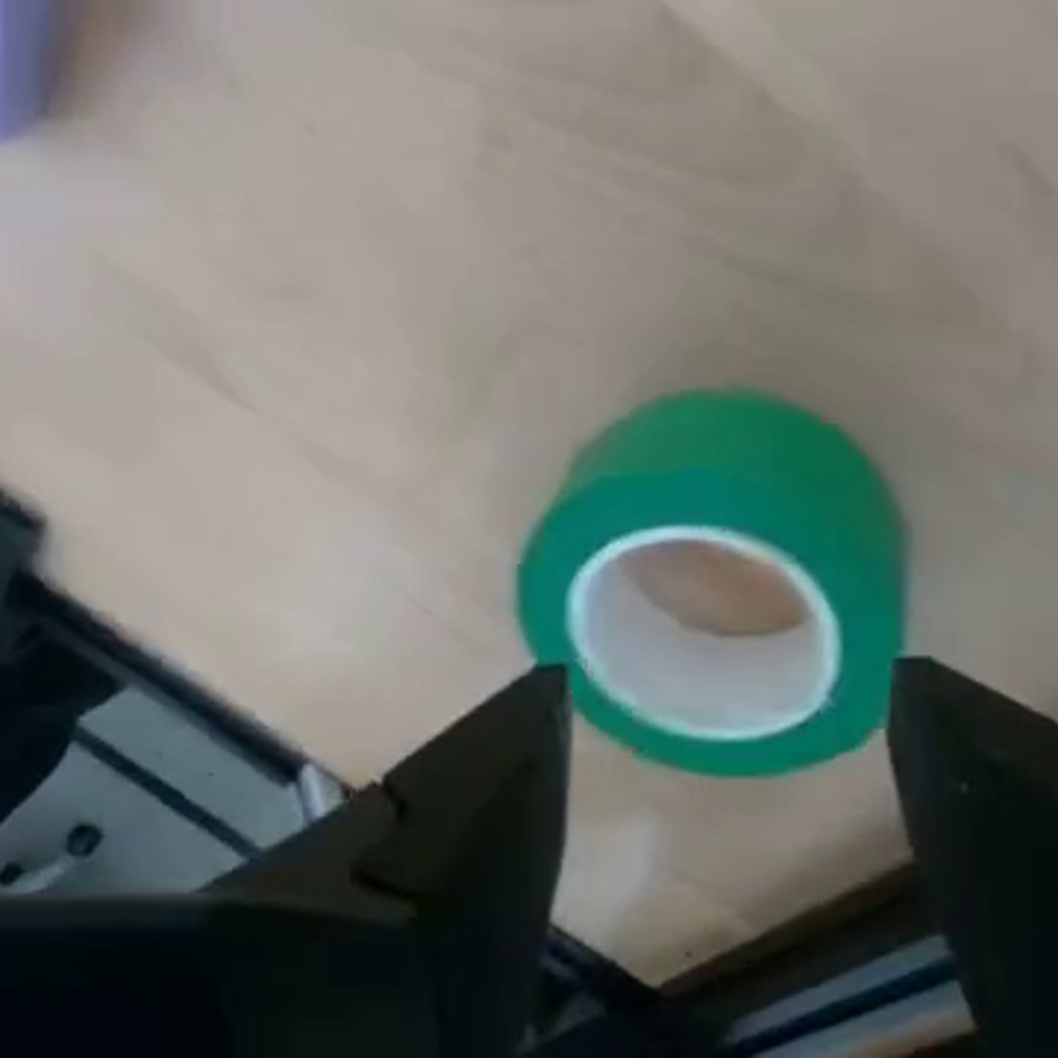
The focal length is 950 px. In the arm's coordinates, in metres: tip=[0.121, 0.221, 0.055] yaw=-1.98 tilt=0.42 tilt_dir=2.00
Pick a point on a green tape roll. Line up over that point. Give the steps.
Green tape roll: at (715, 583)
Spot straight below the gripper: (776, 520)
Gap right in the image ≈ -0.012 m
Gap up in the image ≈ -0.033 m
Image right, in the arm's axes = (cos(yaw), sin(yaw)) = (cos(-1.98), sin(-1.98)) = (-0.398, -0.917)
Image up, in the arm's axes = (-sin(yaw), cos(yaw)) = (0.917, -0.398)
Move = gap right · image right + gap up · image up = -0.012 · (-0.398, -0.917) + (-0.033) · (0.917, -0.398) = (-0.025, 0.024) m
Goal = tip + move = (0.121, 0.221) + (-0.025, 0.024) = (0.096, 0.245) m
Length of the move = √((-0.025)² + 0.024²) = 0.035 m
Already lined up (within 0.02 m)? 0.035 ≥ 0.02, so no
